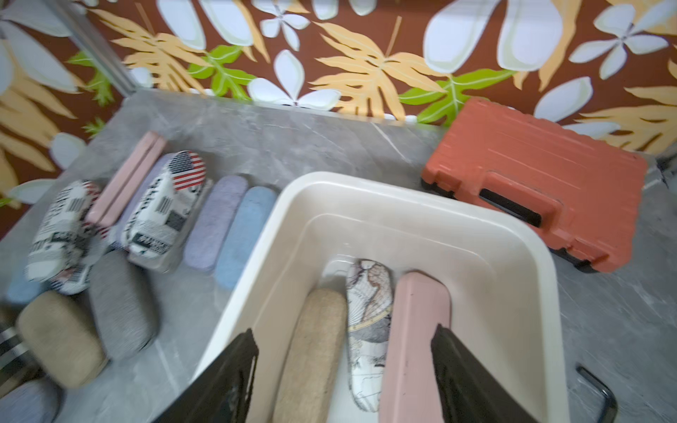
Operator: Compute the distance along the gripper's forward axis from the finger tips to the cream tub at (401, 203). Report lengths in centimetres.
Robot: Around 13.5 centimetres to go.
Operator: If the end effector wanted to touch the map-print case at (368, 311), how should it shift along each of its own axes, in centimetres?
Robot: Measured from the fingertips in the end effector's frame, the map-print case at (368, 311) lies 3.7 centimetres to the right, 14.9 centimetres down and 15.2 centimetres forward.
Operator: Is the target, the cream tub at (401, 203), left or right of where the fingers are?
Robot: The answer is right.
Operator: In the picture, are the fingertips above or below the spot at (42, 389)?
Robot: The fingertips appear above the spot at (42, 389) in the picture.
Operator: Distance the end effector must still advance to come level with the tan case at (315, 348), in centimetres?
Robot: That'd be 11.6 centimetres.
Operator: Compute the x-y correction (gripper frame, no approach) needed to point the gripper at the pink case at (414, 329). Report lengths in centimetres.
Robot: The alignment correction needed for the pink case at (414, 329) in gripper coordinates is 8.7 centimetres to the right and 14.7 centimetres down.
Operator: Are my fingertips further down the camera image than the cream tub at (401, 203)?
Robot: Yes.
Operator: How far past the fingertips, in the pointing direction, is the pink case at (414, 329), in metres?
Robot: About 0.125 metres along the axis.
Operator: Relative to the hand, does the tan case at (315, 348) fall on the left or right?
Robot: Left, no doubt.
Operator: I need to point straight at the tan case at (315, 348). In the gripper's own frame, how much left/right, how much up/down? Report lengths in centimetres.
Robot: To center the tan case at (315, 348) on the tool axis, the gripper moves 2.6 centimetres to the left and 16.6 centimetres down.
